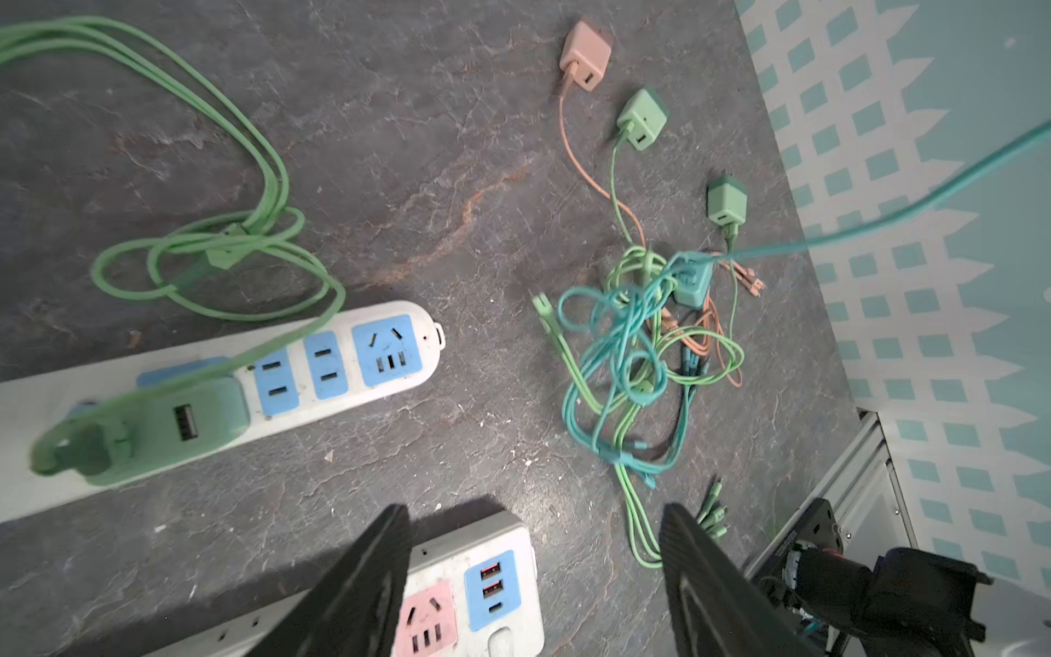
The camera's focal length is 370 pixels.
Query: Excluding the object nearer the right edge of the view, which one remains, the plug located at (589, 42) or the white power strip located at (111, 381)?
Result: the white power strip
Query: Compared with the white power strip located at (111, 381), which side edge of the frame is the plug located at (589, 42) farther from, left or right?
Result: left
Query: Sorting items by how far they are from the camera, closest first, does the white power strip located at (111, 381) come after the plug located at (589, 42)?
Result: no
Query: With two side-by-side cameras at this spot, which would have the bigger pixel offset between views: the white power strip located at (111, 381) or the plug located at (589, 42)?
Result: the white power strip
